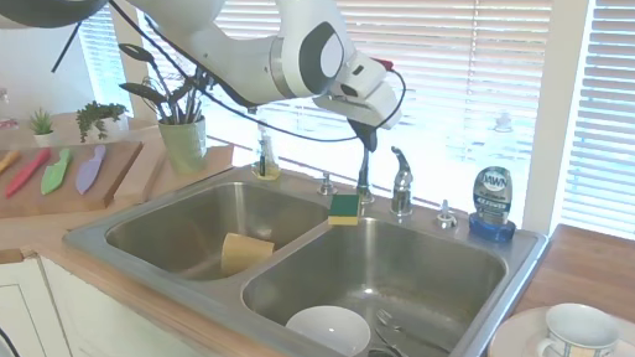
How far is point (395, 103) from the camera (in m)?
0.79
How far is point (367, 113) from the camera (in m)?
0.81
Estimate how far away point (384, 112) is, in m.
0.78
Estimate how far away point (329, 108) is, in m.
0.89
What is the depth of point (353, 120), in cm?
88.2
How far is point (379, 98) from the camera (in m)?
0.77
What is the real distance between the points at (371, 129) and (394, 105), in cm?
11.2
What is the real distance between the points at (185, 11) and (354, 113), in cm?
39.2
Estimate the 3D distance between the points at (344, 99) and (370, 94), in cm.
7.8
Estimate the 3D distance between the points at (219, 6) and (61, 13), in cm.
21.0
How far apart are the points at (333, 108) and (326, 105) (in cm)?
2.1
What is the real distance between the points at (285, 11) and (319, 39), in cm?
6.6
